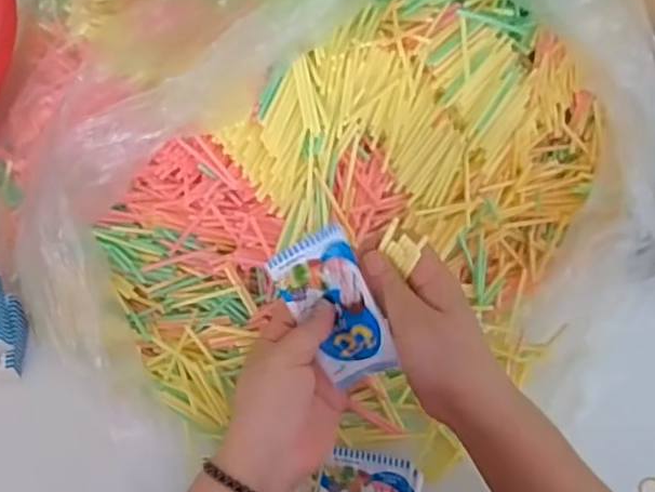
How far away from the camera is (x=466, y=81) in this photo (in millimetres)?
530

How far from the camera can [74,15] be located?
52.4 cm

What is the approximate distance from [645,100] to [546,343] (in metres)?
0.19

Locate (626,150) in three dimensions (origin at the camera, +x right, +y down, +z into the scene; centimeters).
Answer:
(21.9, -6.6, 50.1)

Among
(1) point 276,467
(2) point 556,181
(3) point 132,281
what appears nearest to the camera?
(1) point 276,467

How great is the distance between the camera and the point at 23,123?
500 mm

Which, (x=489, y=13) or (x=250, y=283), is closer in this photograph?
(x=250, y=283)

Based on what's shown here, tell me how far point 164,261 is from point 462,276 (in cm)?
24.5

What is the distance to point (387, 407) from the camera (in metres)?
0.49

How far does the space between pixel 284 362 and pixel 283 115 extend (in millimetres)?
201

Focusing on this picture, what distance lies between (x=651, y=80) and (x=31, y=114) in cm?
47.2

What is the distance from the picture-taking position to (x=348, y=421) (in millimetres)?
481

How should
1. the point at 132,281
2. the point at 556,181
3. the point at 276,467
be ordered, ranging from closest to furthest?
1. the point at 276,467
2. the point at 132,281
3. the point at 556,181

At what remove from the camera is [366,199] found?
1.654 ft

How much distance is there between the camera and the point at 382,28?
21.30 inches

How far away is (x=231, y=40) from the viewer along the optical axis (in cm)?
43.1

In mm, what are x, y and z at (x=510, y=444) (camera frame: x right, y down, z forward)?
(108, 121, 370)

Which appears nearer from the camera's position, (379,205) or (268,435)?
(268,435)

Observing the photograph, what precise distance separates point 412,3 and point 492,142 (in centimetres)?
14.0

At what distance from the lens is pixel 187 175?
0.49 metres

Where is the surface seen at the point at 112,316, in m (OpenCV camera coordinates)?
(-0.172, 0.057, 0.472)

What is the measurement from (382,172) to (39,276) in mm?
270
